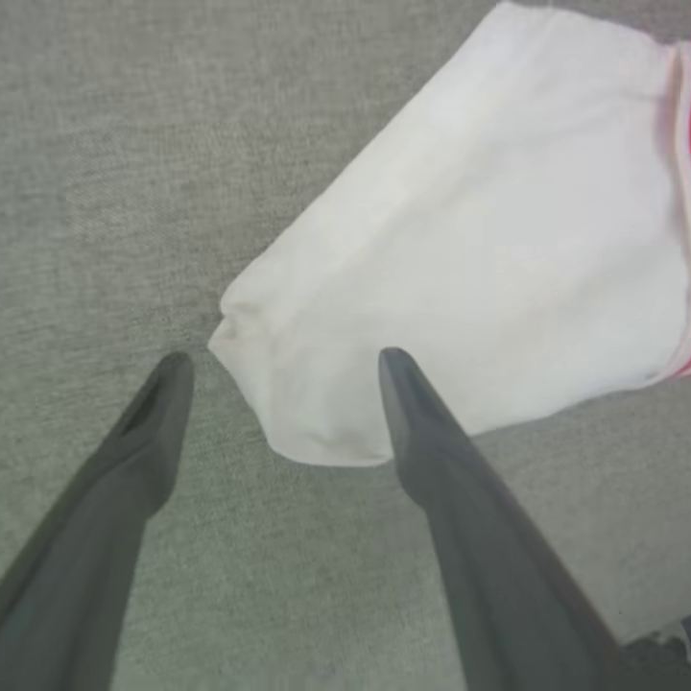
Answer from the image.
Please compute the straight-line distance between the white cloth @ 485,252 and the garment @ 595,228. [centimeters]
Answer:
roughly 3.4 centimeters
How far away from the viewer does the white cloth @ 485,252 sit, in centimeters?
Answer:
roughly 12.6 centimeters
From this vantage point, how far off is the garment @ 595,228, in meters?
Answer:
roughly 0.130 meters
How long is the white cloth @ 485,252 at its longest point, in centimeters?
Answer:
roughly 14.9 centimeters
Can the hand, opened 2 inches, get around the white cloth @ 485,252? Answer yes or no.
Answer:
no
